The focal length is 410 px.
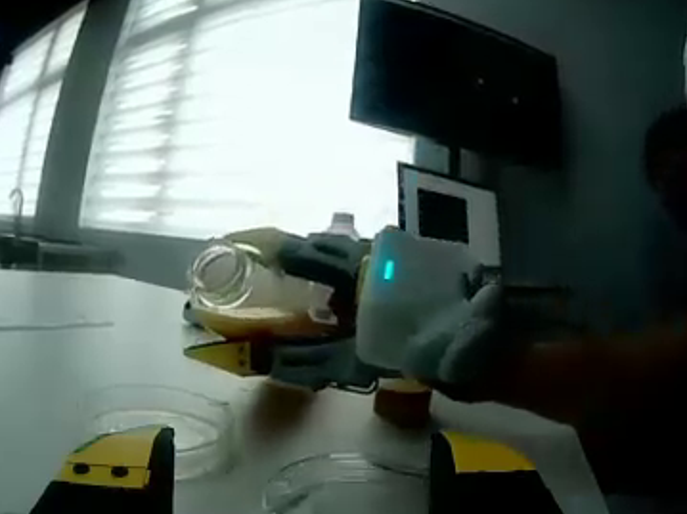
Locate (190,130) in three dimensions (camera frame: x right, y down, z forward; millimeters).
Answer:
(-676, -576, 1677)

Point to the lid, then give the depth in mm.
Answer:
(333,480), 218 mm

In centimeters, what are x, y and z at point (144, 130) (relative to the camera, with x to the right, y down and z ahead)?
(-97.9, -64.4, 179.0)

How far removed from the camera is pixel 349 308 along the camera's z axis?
0.292 meters

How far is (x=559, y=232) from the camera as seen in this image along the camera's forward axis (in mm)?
1060

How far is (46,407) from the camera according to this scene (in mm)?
230

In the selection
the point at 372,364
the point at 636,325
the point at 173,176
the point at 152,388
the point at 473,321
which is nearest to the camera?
the point at 473,321

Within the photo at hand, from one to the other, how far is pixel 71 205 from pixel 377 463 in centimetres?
238.7

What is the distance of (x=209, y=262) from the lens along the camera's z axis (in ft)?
0.885

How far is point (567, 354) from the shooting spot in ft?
0.777

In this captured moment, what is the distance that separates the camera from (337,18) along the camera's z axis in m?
1.460

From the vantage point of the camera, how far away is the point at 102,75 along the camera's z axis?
78.50 inches

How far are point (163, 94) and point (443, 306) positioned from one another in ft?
6.613

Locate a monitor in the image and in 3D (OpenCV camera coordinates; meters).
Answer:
(452, 77), at (0.284, -0.447, 0.927)

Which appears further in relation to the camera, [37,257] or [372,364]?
[37,257]

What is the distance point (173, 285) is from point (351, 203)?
0.834 meters

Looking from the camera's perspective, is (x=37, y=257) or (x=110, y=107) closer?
(x=37, y=257)

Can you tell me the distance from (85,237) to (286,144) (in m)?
1.285

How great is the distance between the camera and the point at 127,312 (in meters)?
0.604
